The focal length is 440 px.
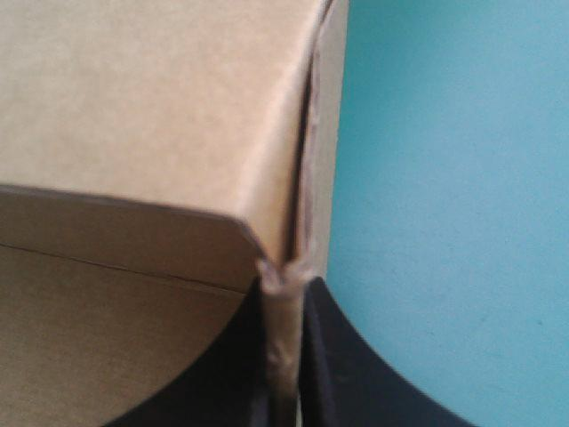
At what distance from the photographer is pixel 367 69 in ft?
1.370

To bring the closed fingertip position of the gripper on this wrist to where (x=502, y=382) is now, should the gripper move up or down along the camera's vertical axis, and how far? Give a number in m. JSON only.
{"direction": "down", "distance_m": 0.095}

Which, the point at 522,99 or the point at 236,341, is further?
the point at 522,99

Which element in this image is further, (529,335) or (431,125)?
(431,125)

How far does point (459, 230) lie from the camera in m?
0.344

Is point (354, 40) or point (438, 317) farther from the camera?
point (354, 40)

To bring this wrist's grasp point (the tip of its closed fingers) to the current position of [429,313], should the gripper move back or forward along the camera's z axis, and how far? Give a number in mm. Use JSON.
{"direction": "forward", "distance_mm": 198}

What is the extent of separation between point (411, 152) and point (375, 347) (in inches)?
6.40

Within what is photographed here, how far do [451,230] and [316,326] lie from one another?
0.924 ft

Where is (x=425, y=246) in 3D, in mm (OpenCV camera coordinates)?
(110, 42, 342)

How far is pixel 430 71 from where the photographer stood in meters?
0.406

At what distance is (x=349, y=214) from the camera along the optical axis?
0.361 meters

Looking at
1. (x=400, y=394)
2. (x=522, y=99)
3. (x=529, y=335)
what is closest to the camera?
(x=400, y=394)

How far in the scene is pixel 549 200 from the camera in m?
0.341

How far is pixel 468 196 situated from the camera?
35.3cm

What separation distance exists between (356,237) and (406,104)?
0.133 metres

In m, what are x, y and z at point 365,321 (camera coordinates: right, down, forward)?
(0.060, 0.094, 0.323)

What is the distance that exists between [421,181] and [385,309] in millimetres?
110

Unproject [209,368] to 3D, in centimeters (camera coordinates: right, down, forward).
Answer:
(-1.3, 3.0, 7.6)

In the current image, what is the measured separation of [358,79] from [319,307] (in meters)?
0.347

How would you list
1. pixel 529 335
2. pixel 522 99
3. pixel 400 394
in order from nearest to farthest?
pixel 400 394 → pixel 529 335 → pixel 522 99

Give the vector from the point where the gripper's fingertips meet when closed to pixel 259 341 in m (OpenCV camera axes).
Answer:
(-0.006, -0.003, -0.037)

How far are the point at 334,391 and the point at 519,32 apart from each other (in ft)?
1.423

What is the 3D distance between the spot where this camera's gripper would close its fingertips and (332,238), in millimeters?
234

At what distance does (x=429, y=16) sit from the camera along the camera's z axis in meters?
0.431

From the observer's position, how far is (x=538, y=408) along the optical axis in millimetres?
290

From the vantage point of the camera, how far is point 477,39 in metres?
0.411
